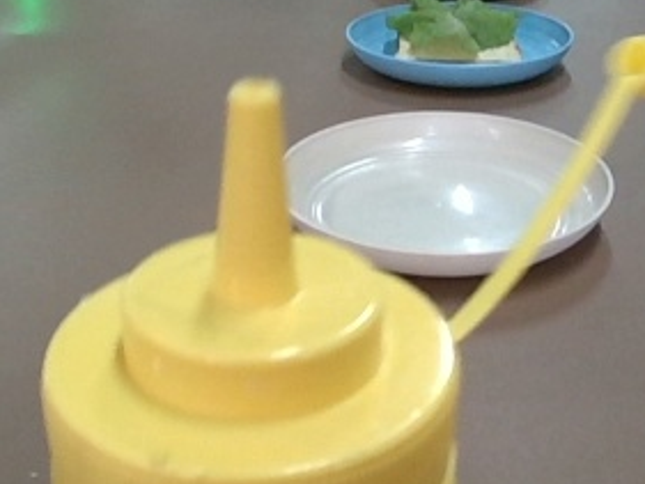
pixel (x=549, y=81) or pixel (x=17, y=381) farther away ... pixel (x=549, y=81)
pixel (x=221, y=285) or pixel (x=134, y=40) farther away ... pixel (x=134, y=40)
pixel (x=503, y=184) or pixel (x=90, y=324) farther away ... pixel (x=503, y=184)
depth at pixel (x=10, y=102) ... 723mm
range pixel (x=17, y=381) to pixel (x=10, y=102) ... 379mm
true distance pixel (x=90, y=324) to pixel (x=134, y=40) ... 772mm
